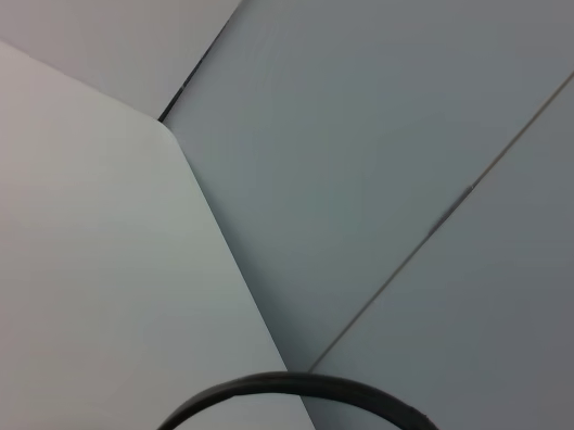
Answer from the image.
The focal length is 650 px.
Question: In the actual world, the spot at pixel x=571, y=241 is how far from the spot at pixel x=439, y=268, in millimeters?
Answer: 97 mm

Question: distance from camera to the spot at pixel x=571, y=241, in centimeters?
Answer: 41.3 cm

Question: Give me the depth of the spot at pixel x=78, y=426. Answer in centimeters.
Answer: 34.2 cm

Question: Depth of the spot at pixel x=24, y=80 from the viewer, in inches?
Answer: 24.8 in

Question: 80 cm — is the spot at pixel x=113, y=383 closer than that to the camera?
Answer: yes

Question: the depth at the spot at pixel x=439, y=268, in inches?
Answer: 18.8 in

